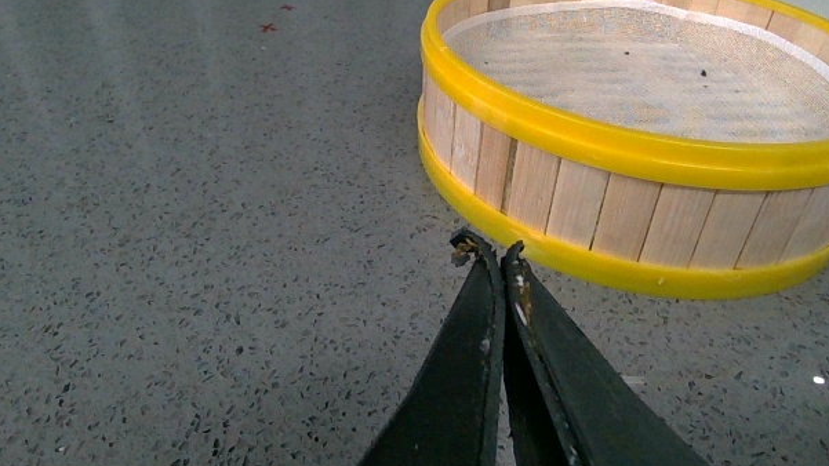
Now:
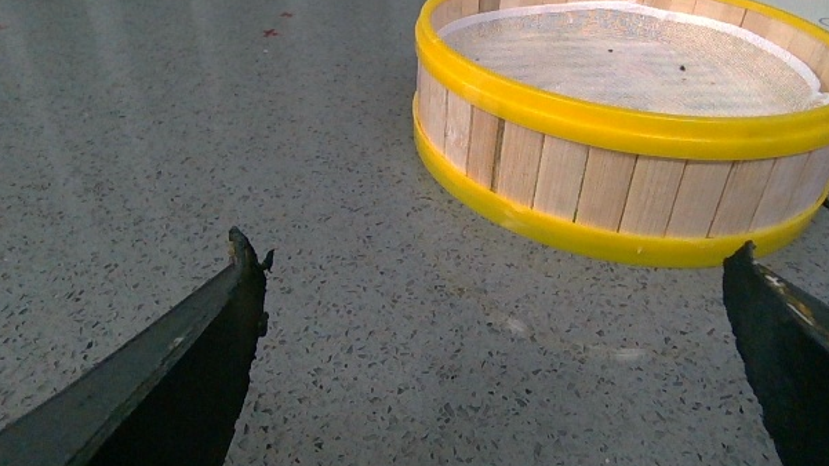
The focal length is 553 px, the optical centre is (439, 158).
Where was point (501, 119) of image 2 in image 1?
[513, 138]
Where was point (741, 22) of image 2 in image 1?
[767, 25]
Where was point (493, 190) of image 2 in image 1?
[503, 212]
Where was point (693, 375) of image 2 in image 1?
[720, 427]
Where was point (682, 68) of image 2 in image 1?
[703, 73]
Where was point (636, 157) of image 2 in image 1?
[661, 186]
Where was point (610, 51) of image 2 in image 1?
[626, 54]
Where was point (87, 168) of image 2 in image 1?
[72, 180]
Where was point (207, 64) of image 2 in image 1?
[202, 62]
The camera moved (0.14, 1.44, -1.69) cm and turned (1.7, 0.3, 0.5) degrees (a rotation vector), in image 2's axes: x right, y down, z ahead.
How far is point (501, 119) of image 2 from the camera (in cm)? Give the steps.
Same point in image 1: (513, 138)
Lens distortion: small
With the camera's turn undone = (513, 138) rotated by (-1.7, -0.3, -0.5) degrees = (510, 154)
Disparity in y = 154 - 119 = 35 px
Pixels from centre = 154 - 158 = -4 px
Depth = (focal length × move down - pixels from centre × move ahead) / disparity = (553 × 1.44 - (-4) × (-1.69)) / 35 = (796.32 - 6.76) / 35 = 789.56 / 35 = 22.6 cm
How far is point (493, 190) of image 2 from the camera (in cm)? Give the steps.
Same point in image 1: (503, 212)
Lens distortion: small
With the camera's turn undone = (503, 212) rotated by (-1.7, -0.3, -0.5) degrees = (501, 228)
Disparity in y = 228 - 190 = 38 px
Pixels from centre = 228 - 158 = 70 px
Depth = (focal length × move down - pixels from centre × move ahead) / disparity = (553 × 1.44 - 70 × (-1.69)) / 38 = (796.32 - (-118.3)) / 38 = 914.62 / 38 = 24.1 cm
